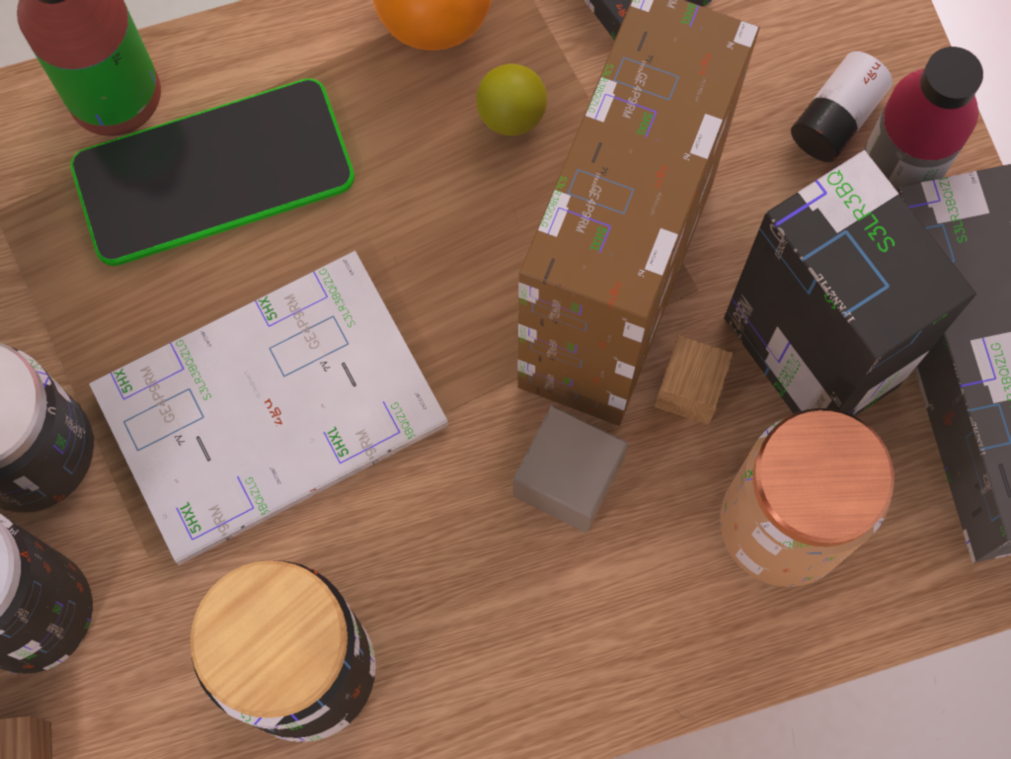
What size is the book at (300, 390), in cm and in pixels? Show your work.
True size: about 17.2 cm
Edge pixels: (133, 474), (403, 339)
Size in the image = sqrt((403 - 133)^2 + (474 - 339)^2) = 302 px
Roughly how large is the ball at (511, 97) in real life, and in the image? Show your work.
True size: about 4.1 cm
Edge pixels: (511, 64), (511, 134)
Size in the image = 134 - 64 = 70 px
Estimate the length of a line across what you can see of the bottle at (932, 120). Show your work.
True size: about 4.8 cm
Edge pixels: (891, 94), (965, 141)
Size in the image = sqrt((965 - 891)^2 + (141 - 94)^2) = 88 px
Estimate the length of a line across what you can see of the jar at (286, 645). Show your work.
True size: about 7.8 cm
Edge pixels: (248, 723), (321, 575)
Size in the image = sqrt((321 - 248)^2 + (723 - 575)^2) = 165 px
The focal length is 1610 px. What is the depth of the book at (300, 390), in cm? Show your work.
Distance from the camera = focal length * true size / size in the image = 1610 * 17.2 / 302 = 91.7 cm
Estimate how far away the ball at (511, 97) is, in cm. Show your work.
Distance from the camera = focal length * true size / size in the image = 1610 * 4.1 / 70 = 94.3 cm
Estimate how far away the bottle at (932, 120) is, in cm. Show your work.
Distance from the camera = focal length * true size / size in the image = 1610 * 4.8 / 88 = 87.8 cm
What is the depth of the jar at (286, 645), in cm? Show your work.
Distance from the camera = focal length * true size / size in the image = 1610 * 7.8 / 165 = 76.1 cm
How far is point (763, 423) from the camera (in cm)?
93.9
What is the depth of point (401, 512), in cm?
92.5
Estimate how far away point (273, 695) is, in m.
0.75
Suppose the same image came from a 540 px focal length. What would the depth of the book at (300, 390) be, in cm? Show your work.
Distance from the camera = focal length * true size / size in the image = 540 * 17.2 / 302 = 30.8 cm
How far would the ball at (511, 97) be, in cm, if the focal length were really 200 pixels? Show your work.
Distance from the camera = focal length * true size / size in the image = 200 * 4.1 / 70 = 11.7 cm
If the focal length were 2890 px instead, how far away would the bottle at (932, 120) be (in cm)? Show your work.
Distance from the camera = focal length * true size / size in the image = 2890 * 4.8 / 88 = 157.6 cm
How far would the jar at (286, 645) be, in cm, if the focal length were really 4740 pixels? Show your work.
Distance from the camera = focal length * true size / size in the image = 4740 * 7.8 / 165 = 224.1 cm
